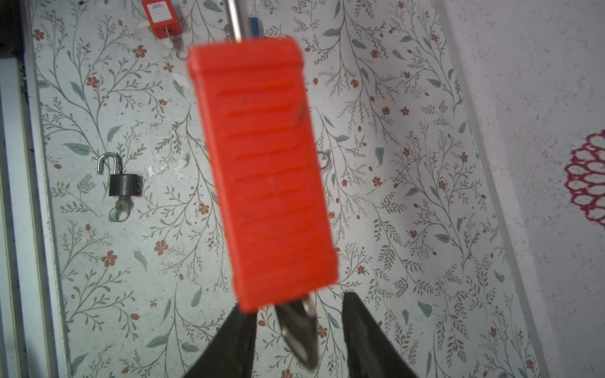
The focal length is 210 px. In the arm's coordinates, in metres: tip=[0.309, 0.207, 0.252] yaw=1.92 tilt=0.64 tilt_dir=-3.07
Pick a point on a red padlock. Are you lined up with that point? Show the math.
Red padlock: at (164, 24)
Where the gripper would land if lowered vertically: (298, 304)
Error right in the picture ≈ -0.159 m
Error up in the picture ≈ 0.304 m
Picture right, in the arm's axes = (cos(yaw), sin(yaw)) = (cos(1.92), sin(1.92)) = (-0.342, 0.940)
Picture up, in the arm's axes = (-sin(yaw), cos(yaw)) = (-0.940, -0.342)
Move = error right × picture right + error up × picture up = -0.159 × (-0.342, 0.940) + 0.304 × (-0.940, -0.342) = (-0.231, -0.253) m
Target = tip + move = (0.309, 0.207) + (-0.231, -0.253) = (0.078, -0.046) m
Distance to move = √((-0.231)² + (-0.253)²) = 0.343 m
Lined up (within 0.02 m)? 0.343 ≥ 0.02, so no
